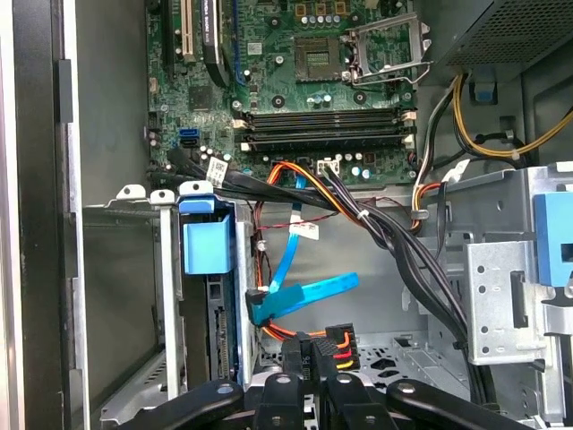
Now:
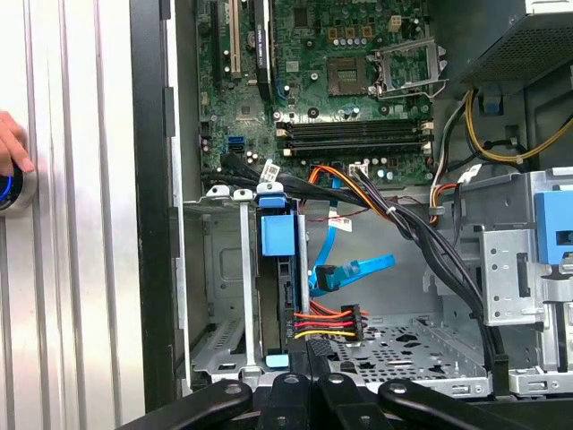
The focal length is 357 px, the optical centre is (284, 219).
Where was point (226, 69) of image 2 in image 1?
[178, 51]
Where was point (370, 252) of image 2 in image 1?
[342, 263]
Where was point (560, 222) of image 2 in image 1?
[565, 232]
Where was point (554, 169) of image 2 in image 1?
[559, 164]
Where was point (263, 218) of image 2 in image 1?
[186, 226]
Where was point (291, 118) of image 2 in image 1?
[253, 108]
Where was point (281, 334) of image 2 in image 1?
[211, 371]
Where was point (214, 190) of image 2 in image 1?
[126, 191]
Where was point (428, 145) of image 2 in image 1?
[409, 138]
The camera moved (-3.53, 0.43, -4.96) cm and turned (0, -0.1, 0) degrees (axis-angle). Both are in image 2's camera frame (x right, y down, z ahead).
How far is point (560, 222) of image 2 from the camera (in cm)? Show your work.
Match in image 1: (565, 232)
Lens distortion: small
Without the rotation = (565, 232) rotated by (0, 0.1, 0) degrees = (566, 232)
Disparity in y = 232 − 222 = 10 px
Pixels from centre = 232 − 219 = 13 px
Depth = (focal length × move down − pixels from centre × move ahead) ÷ disparity = (357 × 0.43 − 13 × (-4.96)) ÷ 10 = (153.51 − (-64.48)) ÷ 10 = 217.99 ÷ 10 = 21.8 cm
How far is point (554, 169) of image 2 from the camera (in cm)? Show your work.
Match in image 1: (559, 164)
Lens distortion: small
Without the rotation = (559, 164) rotated by (0, 0.1, 0) degrees = (560, 164)
Disparity in x = 560 − 554 = 6 px, too small to triangulate
Depth ≈ 22.2 cm
